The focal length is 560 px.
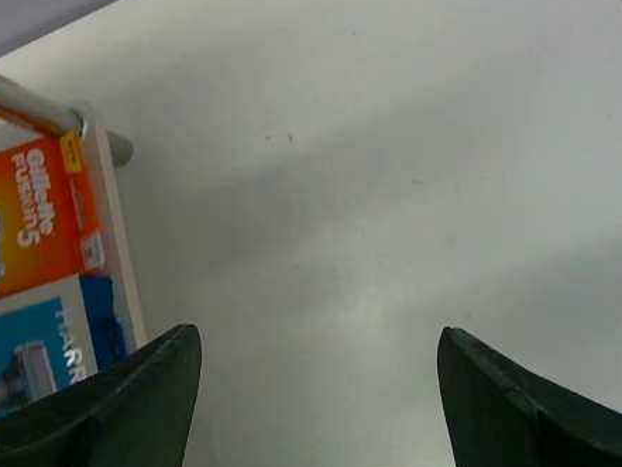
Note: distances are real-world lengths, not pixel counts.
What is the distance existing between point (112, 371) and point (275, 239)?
327mm

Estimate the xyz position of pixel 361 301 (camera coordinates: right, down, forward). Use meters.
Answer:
(0.038, 0.051, 0.412)

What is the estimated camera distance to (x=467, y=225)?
15.83 inches

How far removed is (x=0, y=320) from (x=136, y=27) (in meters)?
0.266

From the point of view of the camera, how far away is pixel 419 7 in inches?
16.85

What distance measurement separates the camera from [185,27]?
469mm

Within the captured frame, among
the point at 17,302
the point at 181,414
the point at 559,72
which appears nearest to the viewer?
the point at 181,414

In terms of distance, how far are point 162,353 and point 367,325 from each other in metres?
0.303

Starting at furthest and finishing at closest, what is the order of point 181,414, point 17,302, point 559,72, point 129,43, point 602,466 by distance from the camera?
point 129,43 → point 559,72 → point 17,302 → point 181,414 → point 602,466

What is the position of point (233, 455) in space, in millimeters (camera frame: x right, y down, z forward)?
(-60, 171, 420)

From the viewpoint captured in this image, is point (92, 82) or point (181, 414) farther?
point (92, 82)

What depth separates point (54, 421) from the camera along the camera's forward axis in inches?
3.22

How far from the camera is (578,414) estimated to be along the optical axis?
8.2 cm

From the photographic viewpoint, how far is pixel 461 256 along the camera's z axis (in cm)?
40.0

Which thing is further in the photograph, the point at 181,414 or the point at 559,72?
the point at 559,72

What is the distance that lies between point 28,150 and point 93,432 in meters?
0.350

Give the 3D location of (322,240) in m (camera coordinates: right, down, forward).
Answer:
(0.009, 0.006, 0.424)

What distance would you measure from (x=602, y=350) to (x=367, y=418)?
171 millimetres

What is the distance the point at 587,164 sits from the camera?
1.277ft

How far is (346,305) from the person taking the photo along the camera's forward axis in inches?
16.32

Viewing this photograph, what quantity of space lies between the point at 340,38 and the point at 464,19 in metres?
0.094

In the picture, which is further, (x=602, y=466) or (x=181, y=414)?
(x=181, y=414)

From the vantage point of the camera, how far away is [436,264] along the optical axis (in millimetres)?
404
